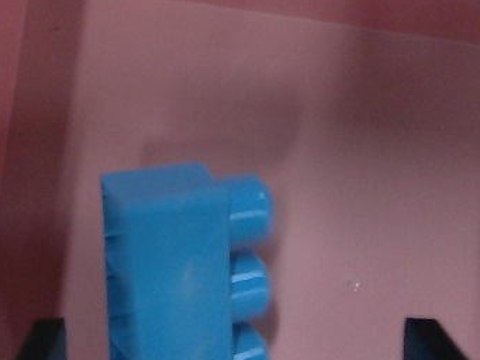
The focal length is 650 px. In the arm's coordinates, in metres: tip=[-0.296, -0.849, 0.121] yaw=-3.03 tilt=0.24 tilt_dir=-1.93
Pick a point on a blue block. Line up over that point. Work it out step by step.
Blue block: pixel (185, 281)
Going straight down, the gripper lands at: (206, 285)
Error right in the picture ≈ -0.007 m
Error up in the picture ≈ 0.002 m
Picture right, in the arm's axes = (cos(yaw), sin(yaw)) = (cos(-3.03), sin(-3.03)) = (-0.994, -0.111)
Picture up, in the arm's axes = (-sin(yaw), cos(yaw)) = (0.111, -0.994)
Move = error right * picture right + error up * picture up = -0.007 * (-0.994, -0.111) + 0.002 * (0.111, -0.994) = (0.007, -0.001) m
Goal = tip + move = (-0.296, -0.849) + (0.007, -0.001) = (-0.289, -0.850) m
Length of the move = sqrt(0.007^2 + (-0.001)^2) = 0.007 m
Lined up already (within 0.02 m)? 0.007 < 0.02, so yes
